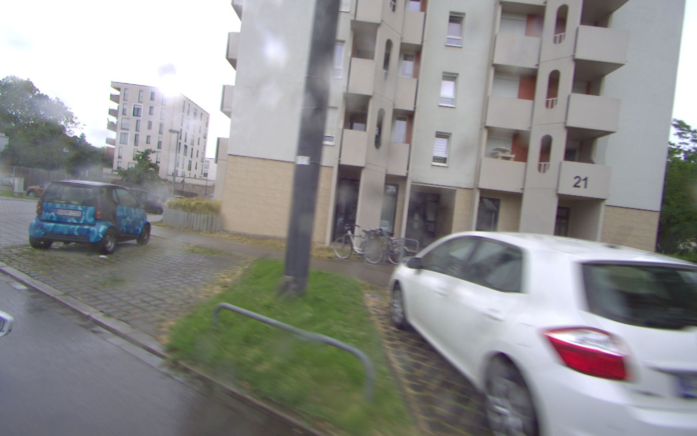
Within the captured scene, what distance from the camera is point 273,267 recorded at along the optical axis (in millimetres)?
7786

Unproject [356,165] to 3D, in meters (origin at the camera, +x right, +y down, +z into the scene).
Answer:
(0.25, -2.27, 13.67)

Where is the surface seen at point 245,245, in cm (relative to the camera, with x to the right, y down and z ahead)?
(-348, 58, 1197)

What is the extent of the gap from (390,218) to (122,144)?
76.5 metres

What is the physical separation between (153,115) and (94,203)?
76708 mm

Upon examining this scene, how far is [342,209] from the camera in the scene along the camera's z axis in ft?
52.2

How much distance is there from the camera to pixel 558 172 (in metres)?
14.7

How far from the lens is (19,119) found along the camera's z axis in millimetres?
69204

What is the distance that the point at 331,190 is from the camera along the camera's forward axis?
1482 cm

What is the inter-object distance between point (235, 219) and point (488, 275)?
13.1 meters

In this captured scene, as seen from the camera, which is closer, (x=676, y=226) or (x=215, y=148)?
(x=215, y=148)

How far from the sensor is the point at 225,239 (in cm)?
1320

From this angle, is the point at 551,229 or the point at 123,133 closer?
the point at 551,229

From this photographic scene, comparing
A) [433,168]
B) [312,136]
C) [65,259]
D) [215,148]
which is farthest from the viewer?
[215,148]

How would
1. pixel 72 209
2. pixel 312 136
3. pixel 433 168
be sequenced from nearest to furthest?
pixel 312 136 → pixel 72 209 → pixel 433 168

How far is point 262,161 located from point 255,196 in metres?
1.40

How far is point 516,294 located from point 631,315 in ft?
2.49

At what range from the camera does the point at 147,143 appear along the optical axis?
2883 inches

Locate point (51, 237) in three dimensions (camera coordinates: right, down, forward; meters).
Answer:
(-6.38, 0.19, 7.66)

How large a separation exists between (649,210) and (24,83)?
98129 millimetres

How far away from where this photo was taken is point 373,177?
14.2 m

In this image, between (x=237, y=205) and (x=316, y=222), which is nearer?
(x=316, y=222)

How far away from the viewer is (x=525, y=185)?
15.6m
